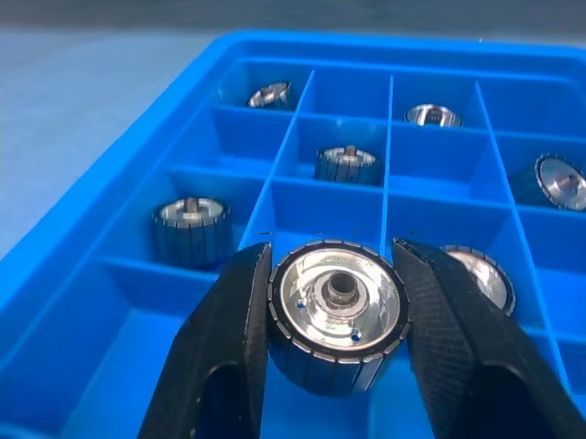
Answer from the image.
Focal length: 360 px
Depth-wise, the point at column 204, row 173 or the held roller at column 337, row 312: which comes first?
The held roller at column 337, row 312
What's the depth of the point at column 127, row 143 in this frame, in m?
0.149 m
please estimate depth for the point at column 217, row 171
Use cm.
16.4 cm
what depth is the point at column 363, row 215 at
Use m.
0.162 m
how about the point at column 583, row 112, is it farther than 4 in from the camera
Yep
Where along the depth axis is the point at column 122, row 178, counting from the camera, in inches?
5.4 in
